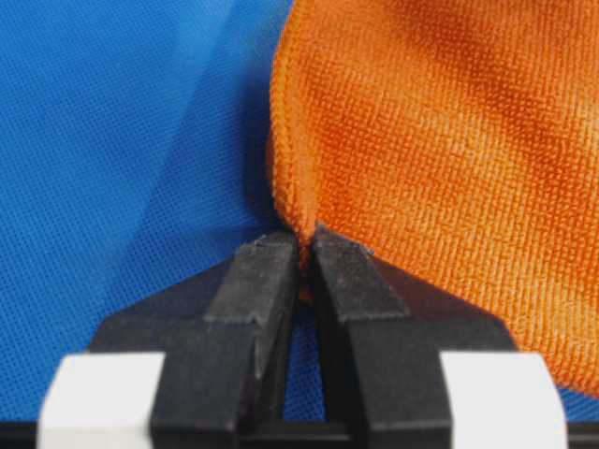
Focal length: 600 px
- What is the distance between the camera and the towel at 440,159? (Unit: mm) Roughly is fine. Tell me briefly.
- It's 165mm away.
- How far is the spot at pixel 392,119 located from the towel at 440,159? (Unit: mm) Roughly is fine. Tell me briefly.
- They're about 17mm apart.
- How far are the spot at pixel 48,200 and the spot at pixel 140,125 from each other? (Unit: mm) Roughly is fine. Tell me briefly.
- They're about 32mm apart.
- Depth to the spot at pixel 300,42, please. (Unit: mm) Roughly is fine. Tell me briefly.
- It's roughly 171mm from the lens.
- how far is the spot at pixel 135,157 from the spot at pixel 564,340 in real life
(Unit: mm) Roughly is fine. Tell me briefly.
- ~124mm
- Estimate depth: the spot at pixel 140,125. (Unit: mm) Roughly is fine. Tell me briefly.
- It's roughly 165mm from the lens.
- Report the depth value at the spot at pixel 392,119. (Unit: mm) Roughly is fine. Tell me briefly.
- It's about 167mm away.
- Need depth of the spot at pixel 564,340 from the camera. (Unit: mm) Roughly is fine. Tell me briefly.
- Looks like 154mm.
